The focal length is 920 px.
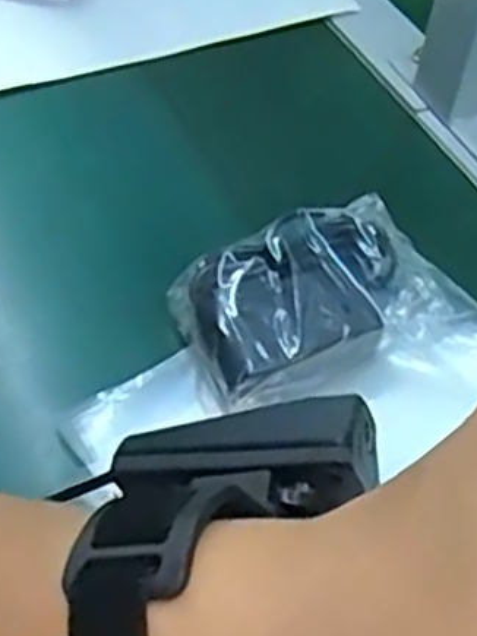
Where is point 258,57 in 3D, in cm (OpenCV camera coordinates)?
(1.3, -16.7, 57.2)

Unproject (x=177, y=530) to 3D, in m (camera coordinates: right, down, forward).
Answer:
(-0.013, 0.046, 0.209)

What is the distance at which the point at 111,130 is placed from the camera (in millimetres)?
547

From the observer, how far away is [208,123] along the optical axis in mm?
584

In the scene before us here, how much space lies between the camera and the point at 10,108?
0.51m

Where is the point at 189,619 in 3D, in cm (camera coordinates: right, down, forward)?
(-1.0, 6.2, 20.0)

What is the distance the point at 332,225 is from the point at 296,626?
0.25 meters

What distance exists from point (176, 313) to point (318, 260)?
6.9cm

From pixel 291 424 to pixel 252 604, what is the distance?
0.07 meters

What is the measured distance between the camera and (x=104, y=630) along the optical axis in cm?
20.8

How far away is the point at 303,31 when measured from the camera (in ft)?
1.88

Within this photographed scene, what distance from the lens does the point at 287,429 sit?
9.98 inches

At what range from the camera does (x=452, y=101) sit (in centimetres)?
51.3

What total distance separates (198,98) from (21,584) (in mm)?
373

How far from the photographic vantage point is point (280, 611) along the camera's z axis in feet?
0.62

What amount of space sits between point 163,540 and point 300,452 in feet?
0.17

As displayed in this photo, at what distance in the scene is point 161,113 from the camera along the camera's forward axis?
22.15 inches

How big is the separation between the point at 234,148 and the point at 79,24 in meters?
0.21
